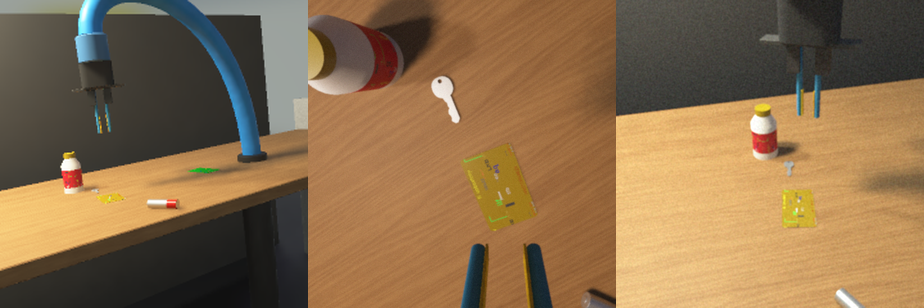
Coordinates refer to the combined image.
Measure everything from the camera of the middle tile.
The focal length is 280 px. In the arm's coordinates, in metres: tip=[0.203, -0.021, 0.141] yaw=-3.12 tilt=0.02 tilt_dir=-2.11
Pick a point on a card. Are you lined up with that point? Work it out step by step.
Card: pixel (499, 187)
Going straight down, the gripper lands at: (503, 157)
Gap right in the picture ≈ -0.004 m
Gap up in the picture ≈ -0.032 m
Picture right, in the arm's axes = (cos(yaw), sin(yaw)) = (cos(-3.12), sin(-3.12)) = (-1.000, -0.022)
Picture up, in the arm's axes = (-sin(yaw), cos(yaw)) = (0.022, -1.000)
Move = gap right * picture right + gap up * picture up = -0.004 * (-1.000, -0.022) + (-0.032) * (0.022, -1.000) = (0.003, 0.032) m
Goal = tip + move = (0.203, -0.021) + (0.003, 0.032) = (0.206, 0.011) m
Distance to move = sqrt(0.003^2 + 0.032^2) = 0.032 m
Lined up (within 0.02 m)? 0.032 >= 0.02, so no
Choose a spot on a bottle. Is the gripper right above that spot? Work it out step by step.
Bottle: pixel (336, 55)
Going straight down, the gripper lands at: (503, 157)
Gap right in the picture ≈ -0.099 m
Gap up in the picture ≈ 0.094 m
Picture right, in the arm's axes = (cos(yaw), sin(yaw)) = (cos(-3.12), sin(-3.12)) = (-1.000, -0.022)
Picture up, in the arm's axes = (-sin(yaw), cos(yaw)) = (0.022, -1.000)
Move = gap right * picture right + gap up * picture up = -0.099 * (-1.000, -0.022) + 0.094 * (0.022, -1.000) = (0.101, -0.092) m
Goal = tip + move = (0.203, -0.021) + (0.101, -0.092) = (0.304, -0.113) m
Distance to move = sqrt(0.101^2 + (-0.092)^2) = 0.137 m
Lined up (within 0.02 m)? 0.137 >= 0.02, so no
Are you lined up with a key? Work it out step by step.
Key: pixel (445, 94)
Going straight down, the gripper lands at: (503, 157)
Gap right in the picture ≈ -0.052 m
Gap up in the picture ≈ 0.063 m
Picture right, in the arm's axes = (cos(yaw), sin(yaw)) = (cos(-3.12), sin(-3.12)) = (-1.000, -0.022)
Picture up, in the arm's axes = (-sin(yaw), cos(yaw)) = (0.022, -1.000)
Move = gap right * picture right + gap up * picture up = -0.052 * (-1.000, -0.022) + 0.063 * (0.022, -1.000) = (0.053, -0.062) m
Goal = tip + move = (0.203, -0.021) + (0.053, -0.062) = (0.256, -0.083) m
Distance to move = sqrt(0.053^2 + (-0.062)^2) = 0.082 m
Lined up (within 0.02 m)? 0.082 >= 0.02, so no
